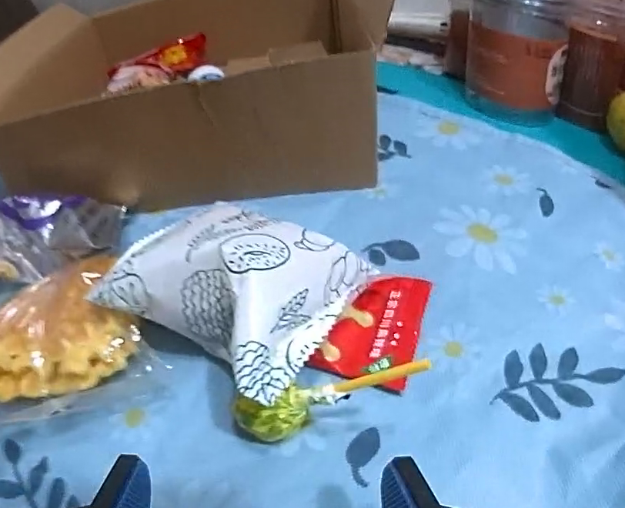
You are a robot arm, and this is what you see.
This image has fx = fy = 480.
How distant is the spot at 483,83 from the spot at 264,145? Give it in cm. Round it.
About 20 cm.
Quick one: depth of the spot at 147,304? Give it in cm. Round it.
Close to 17 cm.
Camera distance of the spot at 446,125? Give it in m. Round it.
Roughly 0.33 m.
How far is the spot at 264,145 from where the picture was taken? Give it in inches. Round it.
10 in.
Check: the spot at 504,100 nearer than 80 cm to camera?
yes
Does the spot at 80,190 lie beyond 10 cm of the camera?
yes
